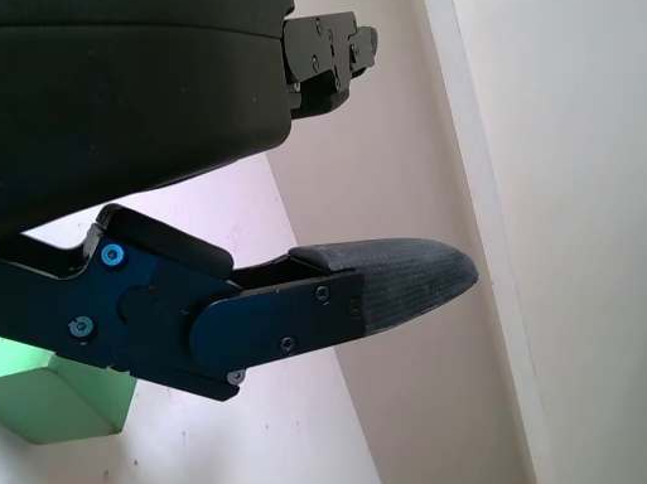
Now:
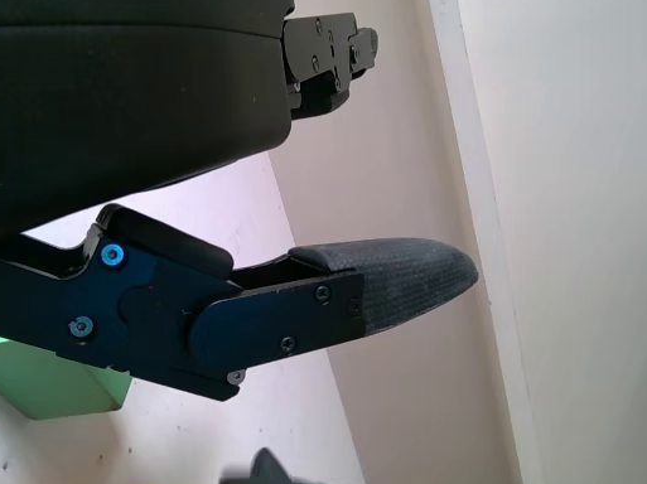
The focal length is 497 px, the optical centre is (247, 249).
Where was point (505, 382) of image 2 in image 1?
[510, 364]
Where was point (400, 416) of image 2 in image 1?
[407, 401]
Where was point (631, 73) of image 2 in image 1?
[628, 48]
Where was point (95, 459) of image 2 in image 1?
[100, 476]
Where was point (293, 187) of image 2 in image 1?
[290, 179]
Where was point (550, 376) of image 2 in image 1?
[555, 355]
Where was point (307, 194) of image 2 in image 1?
[304, 186]
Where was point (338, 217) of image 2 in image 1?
[337, 207]
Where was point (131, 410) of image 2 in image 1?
[135, 422]
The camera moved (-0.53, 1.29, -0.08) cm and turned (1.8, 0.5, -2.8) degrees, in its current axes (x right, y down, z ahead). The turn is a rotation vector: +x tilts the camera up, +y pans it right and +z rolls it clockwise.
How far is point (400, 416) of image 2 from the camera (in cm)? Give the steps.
Same point in image 1: (407, 401)
Lens distortion: small
Corrected for the turn = (407, 401) rotated by (-1.8, -0.5, 2.8) degrees = (396, 425)
Disparity in y = 425 - 416 = 9 px, too small to triangulate
Depth by eye ~ 66.7 cm
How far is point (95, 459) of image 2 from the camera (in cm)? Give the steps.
Same point in image 1: (100, 476)
Lens distortion: small
Corrected for the turn = (100, 476) rotated by (-1.8, -0.5, 2.8) degrees = (82, 488)
Disparity in y = 488 - 459 = 29 px
Pixels from centre = 488 - 249 = 239 px
Depth = (focal length * move down - pixels from centre * move ahead) / disparity = (497 * 1.29 - 239 * (-0.08)) / 29 = (641.13 - (-19.12)) / 29 = 660.25 / 29 = 22.8 cm
